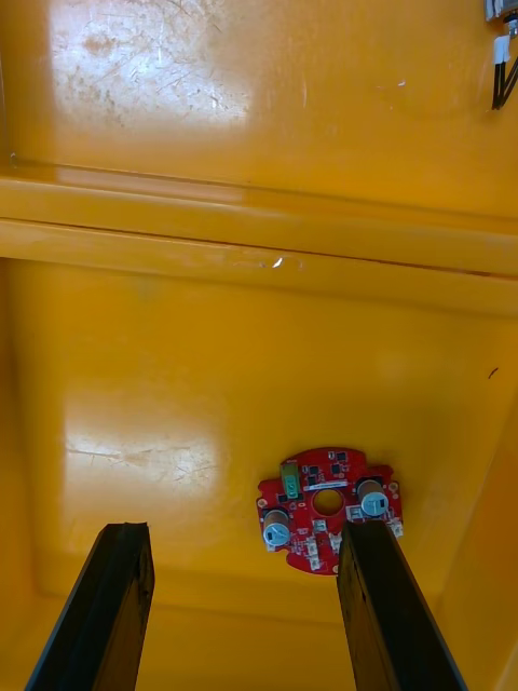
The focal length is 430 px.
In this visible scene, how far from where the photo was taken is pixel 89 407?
10.38 inches

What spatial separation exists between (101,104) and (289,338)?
0.154 meters

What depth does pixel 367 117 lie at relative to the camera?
0.203 meters

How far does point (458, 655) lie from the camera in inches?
11.25

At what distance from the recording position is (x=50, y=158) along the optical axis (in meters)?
0.216

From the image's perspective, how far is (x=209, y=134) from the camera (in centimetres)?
20.9

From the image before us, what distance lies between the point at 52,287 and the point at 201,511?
0.173 metres

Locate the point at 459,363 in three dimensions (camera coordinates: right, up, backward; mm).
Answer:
(121, -16, -243)

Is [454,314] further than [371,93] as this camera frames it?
Yes

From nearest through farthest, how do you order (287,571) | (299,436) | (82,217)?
(82,217), (299,436), (287,571)

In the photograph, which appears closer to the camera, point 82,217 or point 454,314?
point 82,217

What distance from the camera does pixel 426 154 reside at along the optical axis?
207 millimetres

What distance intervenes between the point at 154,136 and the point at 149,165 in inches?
0.56

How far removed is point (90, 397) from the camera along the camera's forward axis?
0.857 feet

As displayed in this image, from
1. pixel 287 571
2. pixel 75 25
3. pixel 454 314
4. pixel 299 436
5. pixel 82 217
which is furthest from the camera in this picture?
pixel 287 571

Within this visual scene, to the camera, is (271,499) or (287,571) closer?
(271,499)

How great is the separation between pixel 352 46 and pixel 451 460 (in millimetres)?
238

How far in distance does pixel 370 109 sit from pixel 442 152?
4.2 cm

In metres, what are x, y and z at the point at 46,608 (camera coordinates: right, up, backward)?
(-0.151, -0.204, -0.313)

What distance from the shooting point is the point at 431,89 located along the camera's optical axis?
198 mm

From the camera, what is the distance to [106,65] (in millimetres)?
201

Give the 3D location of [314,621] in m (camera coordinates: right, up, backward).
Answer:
(0.050, -0.217, -0.318)

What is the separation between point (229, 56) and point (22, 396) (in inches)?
8.86
